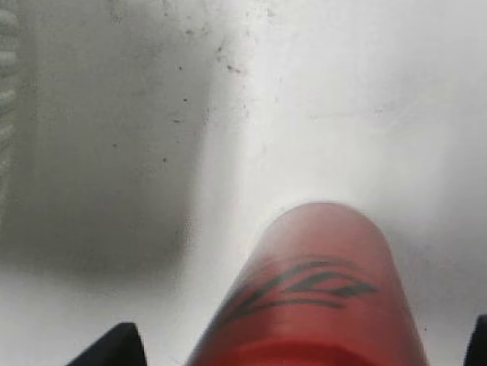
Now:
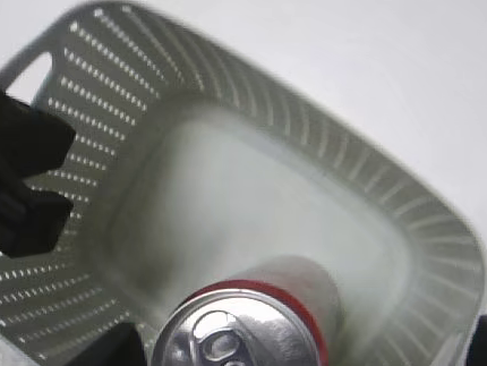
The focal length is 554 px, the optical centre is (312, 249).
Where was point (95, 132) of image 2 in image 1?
out of view
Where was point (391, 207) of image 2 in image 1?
out of view
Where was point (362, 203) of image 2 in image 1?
out of view
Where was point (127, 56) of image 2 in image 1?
out of view
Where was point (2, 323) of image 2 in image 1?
out of view
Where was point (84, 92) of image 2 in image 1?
out of view
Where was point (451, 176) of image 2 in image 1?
out of view
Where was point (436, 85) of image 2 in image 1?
out of view
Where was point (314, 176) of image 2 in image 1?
out of view
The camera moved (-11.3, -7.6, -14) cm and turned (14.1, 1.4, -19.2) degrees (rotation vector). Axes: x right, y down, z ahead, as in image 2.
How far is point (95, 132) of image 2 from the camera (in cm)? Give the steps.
In image 1: out of view, so can't triangulate
Depth ~ 31.1 cm
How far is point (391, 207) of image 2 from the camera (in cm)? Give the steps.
In image 1: out of view, so can't triangulate
Depth ~ 34.8 cm
